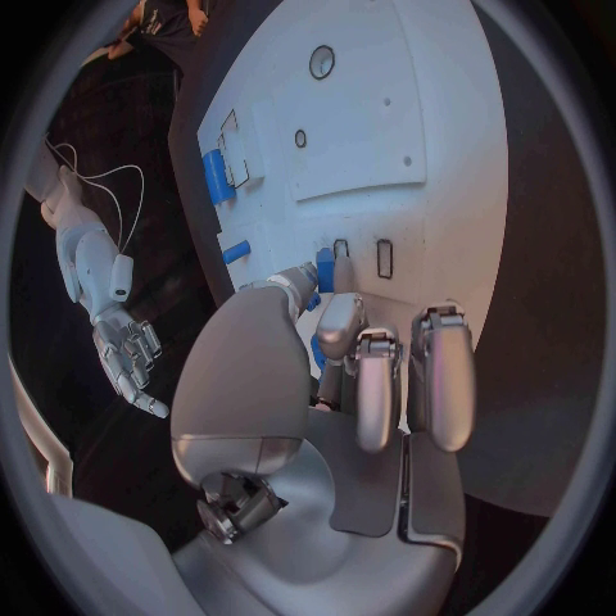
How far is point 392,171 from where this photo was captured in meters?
0.088

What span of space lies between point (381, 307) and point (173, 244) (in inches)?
44.12

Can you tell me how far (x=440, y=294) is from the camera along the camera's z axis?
102 mm

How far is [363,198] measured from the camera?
0.376ft

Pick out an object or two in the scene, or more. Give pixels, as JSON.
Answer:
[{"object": "small blue peg", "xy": [325, 270]}]

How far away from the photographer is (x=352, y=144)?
0.313 ft

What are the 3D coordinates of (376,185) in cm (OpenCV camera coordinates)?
(4.2, -6.3, 9.8)

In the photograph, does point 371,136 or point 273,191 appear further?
point 273,191

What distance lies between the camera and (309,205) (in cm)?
14.9

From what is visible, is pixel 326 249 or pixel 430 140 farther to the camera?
pixel 326 249

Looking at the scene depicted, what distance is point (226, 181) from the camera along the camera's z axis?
19.4 centimetres

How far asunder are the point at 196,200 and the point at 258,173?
310 mm

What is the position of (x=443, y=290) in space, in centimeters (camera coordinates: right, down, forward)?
(9.1, -1.0, 10.0)

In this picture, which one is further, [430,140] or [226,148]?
[226,148]

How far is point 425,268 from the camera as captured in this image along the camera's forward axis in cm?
10.5

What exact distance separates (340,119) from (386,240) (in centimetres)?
7.4

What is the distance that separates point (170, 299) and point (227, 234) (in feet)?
3.288

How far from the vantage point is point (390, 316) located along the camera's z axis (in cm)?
13.9
